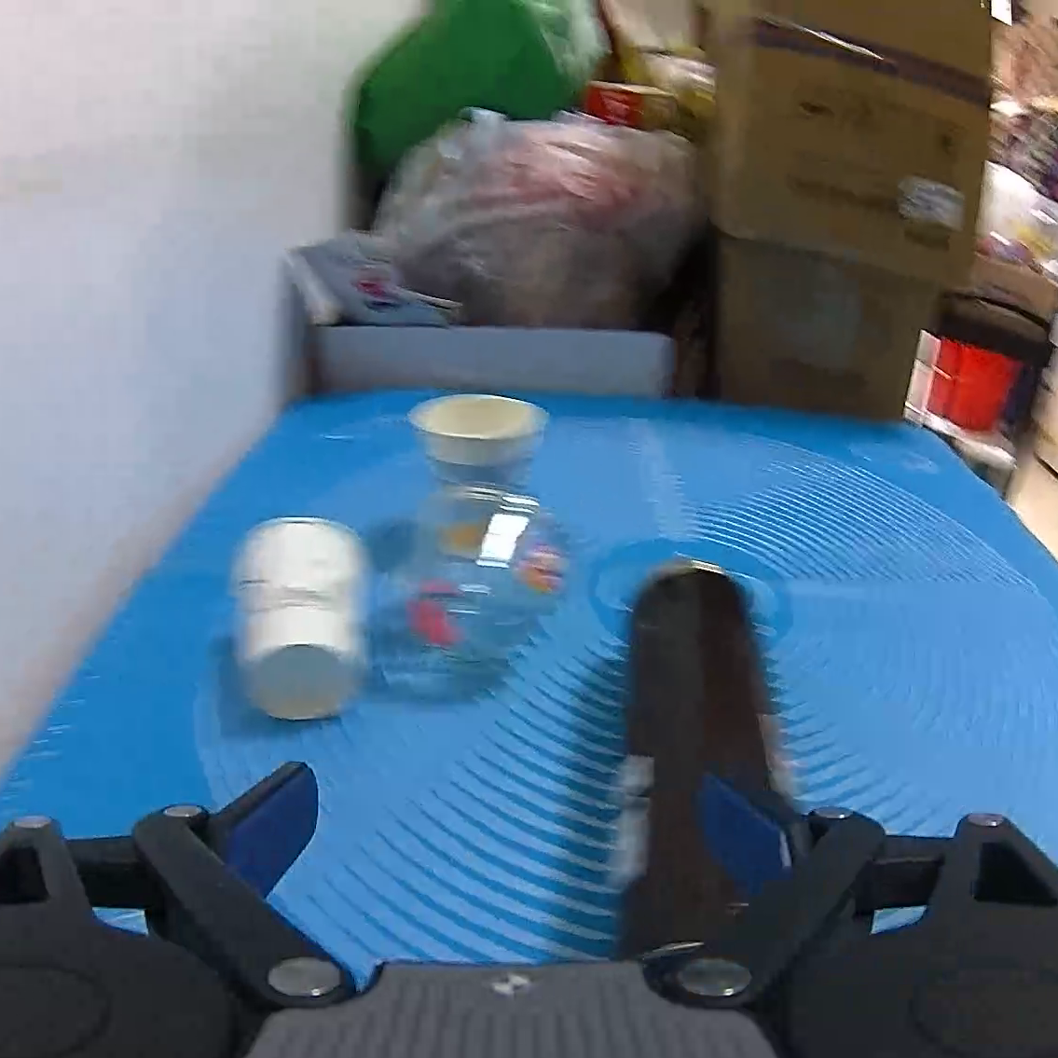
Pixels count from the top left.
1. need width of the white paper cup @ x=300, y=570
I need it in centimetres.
6.0 centimetres.
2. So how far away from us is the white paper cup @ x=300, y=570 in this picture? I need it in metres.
0.315 metres.
